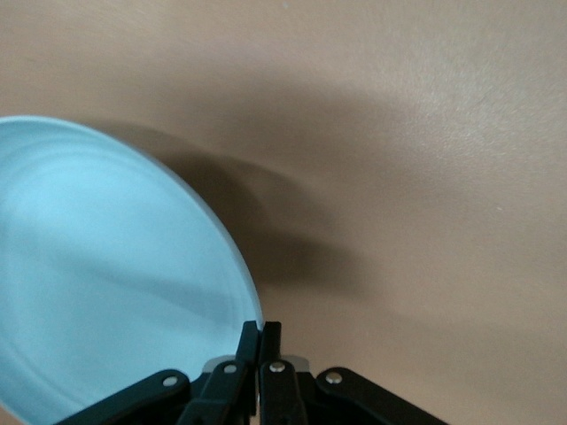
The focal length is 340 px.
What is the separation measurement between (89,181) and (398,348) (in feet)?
0.647

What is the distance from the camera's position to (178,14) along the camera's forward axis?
181 millimetres

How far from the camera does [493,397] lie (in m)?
0.205

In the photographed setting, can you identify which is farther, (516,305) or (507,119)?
(516,305)

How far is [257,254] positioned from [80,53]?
158 millimetres

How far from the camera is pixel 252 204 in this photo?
0.664ft

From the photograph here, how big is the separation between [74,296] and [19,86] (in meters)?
0.137

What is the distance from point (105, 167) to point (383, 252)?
15.1 cm

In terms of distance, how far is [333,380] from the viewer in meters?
0.107

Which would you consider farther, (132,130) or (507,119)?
(132,130)

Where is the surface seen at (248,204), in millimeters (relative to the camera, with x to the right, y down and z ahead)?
(-22, -6, 203)

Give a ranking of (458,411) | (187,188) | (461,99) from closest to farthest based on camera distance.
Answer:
(187,188)
(461,99)
(458,411)

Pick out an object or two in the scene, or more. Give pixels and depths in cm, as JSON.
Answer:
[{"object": "blue plate", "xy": [106, 274], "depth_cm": 18.6}]

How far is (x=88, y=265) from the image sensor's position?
0.187 meters

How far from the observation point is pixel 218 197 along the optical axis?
0.206m

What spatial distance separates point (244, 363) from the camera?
0.396 ft

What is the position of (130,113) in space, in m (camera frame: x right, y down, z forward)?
(-0.092, -0.060, 0.203)

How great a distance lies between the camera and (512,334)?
0.191m
